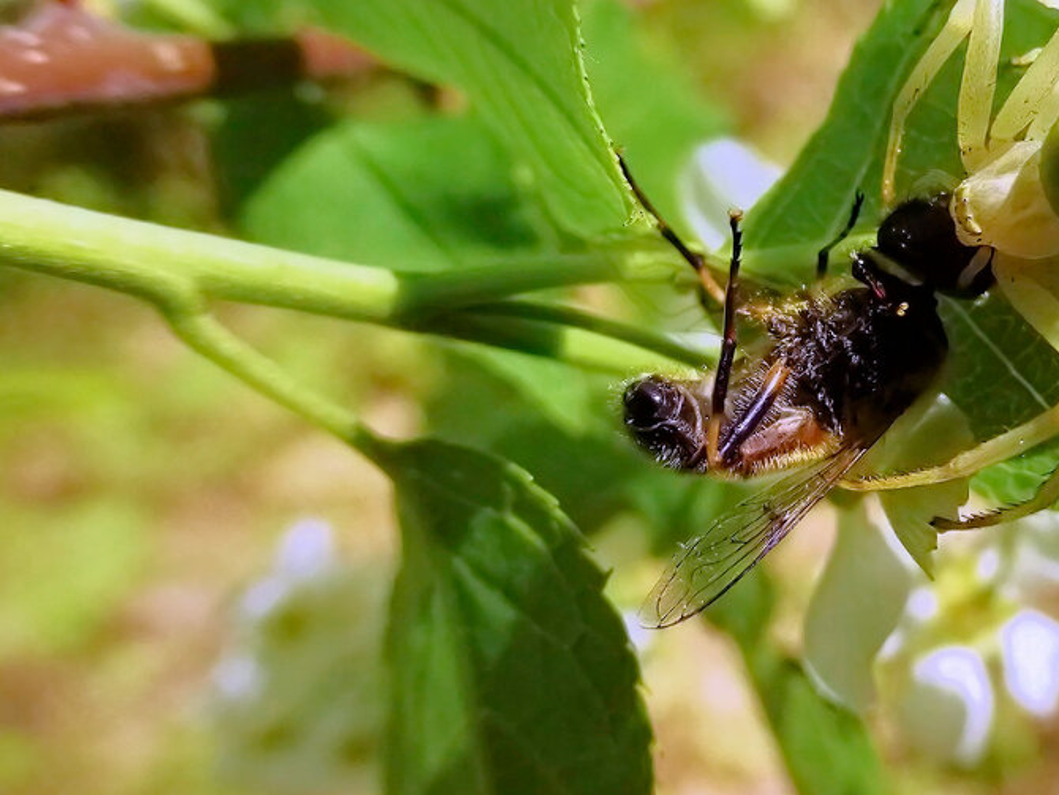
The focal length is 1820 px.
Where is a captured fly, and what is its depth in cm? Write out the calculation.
Location: (802, 388)
Endpoints: (642, 618), (950, 212)
Apparent size = √((950 − 642)² + (618 − 212)²) = 510 px
True size ≈ 1.5 cm
Depth = focal length × true size ÷ apparent size = 1820 × 1.5 ÷ 510 = 5.4 cm
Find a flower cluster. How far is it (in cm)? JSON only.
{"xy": [1004, 623], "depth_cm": 7.1}
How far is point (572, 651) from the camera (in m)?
0.053
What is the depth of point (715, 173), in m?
0.073
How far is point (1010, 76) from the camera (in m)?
0.051
